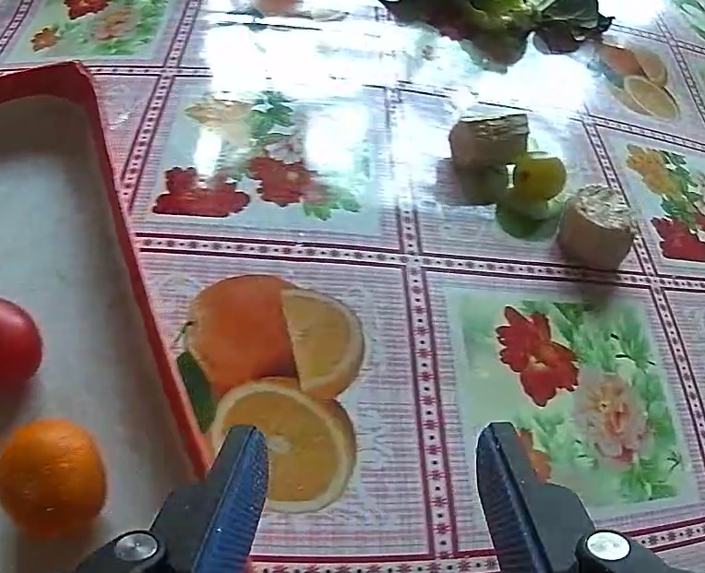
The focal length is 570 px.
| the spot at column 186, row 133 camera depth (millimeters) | 261 |
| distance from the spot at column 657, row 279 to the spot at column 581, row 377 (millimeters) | 82 |
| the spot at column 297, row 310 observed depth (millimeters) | 213 |
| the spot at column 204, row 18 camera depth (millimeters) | 321 |
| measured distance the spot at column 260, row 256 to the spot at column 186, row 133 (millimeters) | 84 |
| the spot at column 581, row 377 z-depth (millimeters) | 214 |
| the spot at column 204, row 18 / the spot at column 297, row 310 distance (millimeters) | 219 |
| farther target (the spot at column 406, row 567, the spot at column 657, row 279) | spot at column 657, row 279 |
